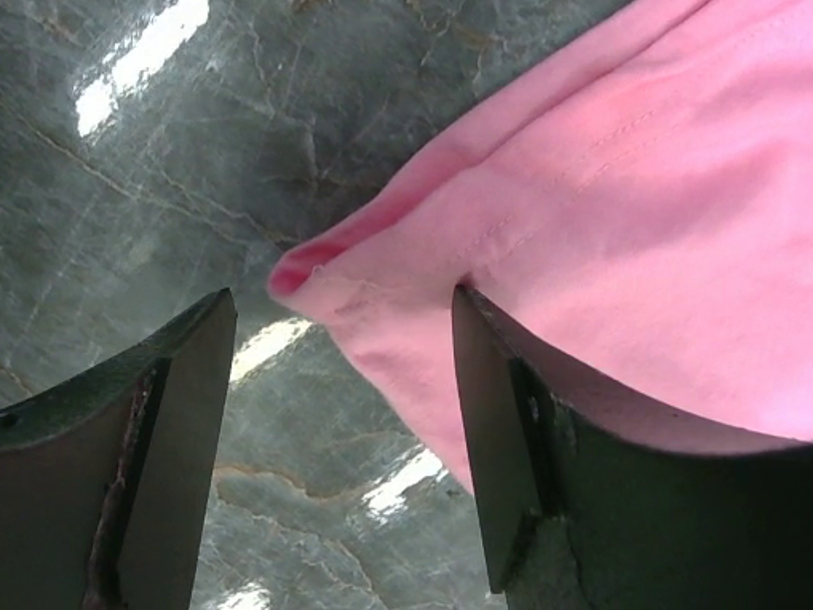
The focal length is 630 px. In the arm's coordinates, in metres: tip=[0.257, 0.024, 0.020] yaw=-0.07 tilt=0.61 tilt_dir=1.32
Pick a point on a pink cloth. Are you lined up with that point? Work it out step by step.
Pink cloth: pixel (642, 198)
Where the gripper would land, going straight down: (337, 297)
Gap right in the picture ≈ 0.080 m
Gap up in the picture ≈ 0.022 m
Picture right, in the arm's axes = (cos(yaw), sin(yaw)) = (cos(-0.07), sin(-0.07)) = (0.998, -0.070)
Picture up, in the arm's axes = (-sin(yaw), cos(yaw)) = (0.070, 0.998)
Move = gap right · picture right + gap up · picture up = 0.080 · (0.998, -0.070) + 0.022 · (0.070, 0.998) = (0.081, 0.016) m
New position = tip + move = (0.257, 0.024) + (0.081, 0.016) = (0.338, 0.040) m
Length of the move = √(0.081² + 0.016²) = 0.083 m
Lined up (within 0.02 m)? 0.083 ≥ 0.02, so no
